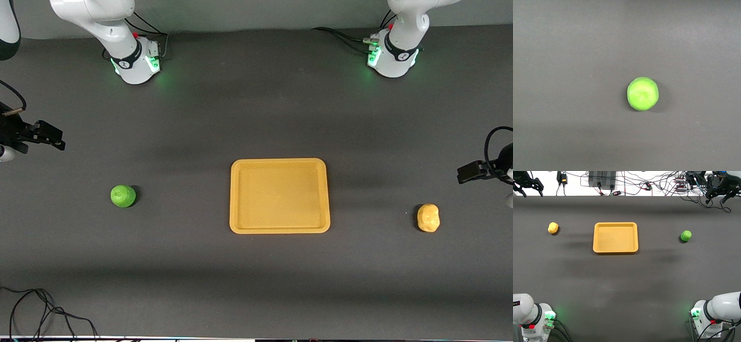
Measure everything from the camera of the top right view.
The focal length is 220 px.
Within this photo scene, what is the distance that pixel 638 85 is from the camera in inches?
18.48

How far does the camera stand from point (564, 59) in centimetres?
55.3

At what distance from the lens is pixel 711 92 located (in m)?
0.52

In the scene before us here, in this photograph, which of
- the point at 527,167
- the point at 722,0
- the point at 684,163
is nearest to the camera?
the point at 722,0

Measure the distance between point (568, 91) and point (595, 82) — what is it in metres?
0.07

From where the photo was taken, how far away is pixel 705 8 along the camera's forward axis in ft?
1.67

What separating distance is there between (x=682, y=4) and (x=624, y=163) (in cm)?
41.8

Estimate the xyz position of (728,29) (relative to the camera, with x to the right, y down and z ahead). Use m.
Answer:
(0.242, -0.133, 0.505)

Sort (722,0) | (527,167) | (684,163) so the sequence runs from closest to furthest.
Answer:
(722,0) → (684,163) → (527,167)

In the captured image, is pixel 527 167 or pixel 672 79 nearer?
pixel 672 79

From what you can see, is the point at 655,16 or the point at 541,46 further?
the point at 541,46

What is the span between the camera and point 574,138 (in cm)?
56.4

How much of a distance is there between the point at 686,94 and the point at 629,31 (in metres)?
0.20

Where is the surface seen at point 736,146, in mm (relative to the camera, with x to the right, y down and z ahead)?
(280, 156, 521)

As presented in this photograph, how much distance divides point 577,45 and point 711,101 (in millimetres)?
356

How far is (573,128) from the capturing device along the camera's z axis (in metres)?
0.56

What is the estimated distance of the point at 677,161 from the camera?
54.0 centimetres

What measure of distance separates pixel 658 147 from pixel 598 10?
36.7 cm

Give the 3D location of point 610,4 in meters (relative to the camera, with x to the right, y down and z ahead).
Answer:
(-0.037, -0.189, 0.532)

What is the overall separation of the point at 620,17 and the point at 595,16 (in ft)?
0.20

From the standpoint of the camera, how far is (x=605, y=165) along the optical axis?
56.1cm

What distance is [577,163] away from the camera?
56.9 centimetres

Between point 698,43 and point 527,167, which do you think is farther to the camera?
point 527,167
